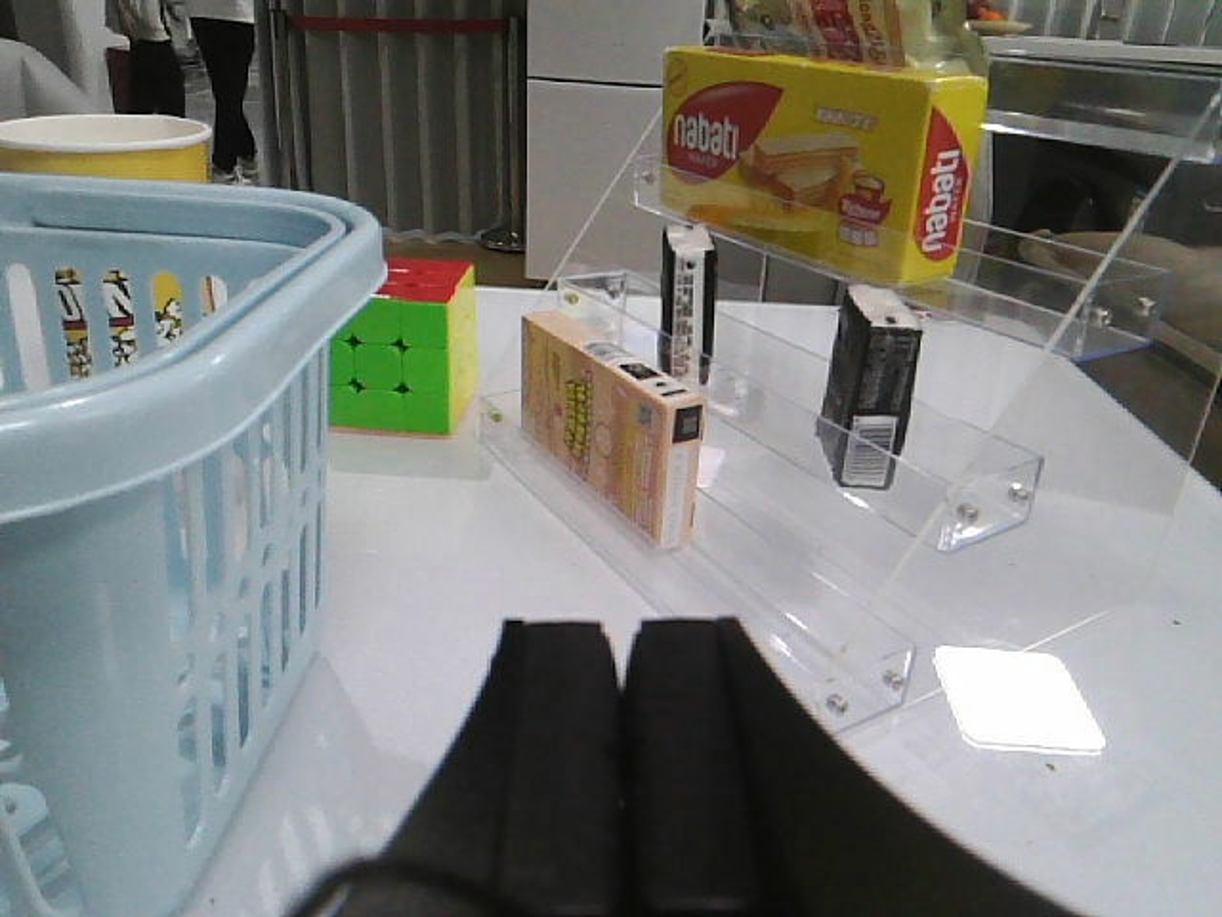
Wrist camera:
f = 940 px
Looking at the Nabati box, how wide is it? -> About 9.0 cm.
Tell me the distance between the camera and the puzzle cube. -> About 57.8 cm.
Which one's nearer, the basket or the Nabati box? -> The basket.
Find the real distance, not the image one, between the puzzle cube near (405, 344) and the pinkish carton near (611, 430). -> About 15.8 cm.
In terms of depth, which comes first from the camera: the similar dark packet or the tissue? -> The tissue.
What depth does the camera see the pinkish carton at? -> About 49.8 cm.
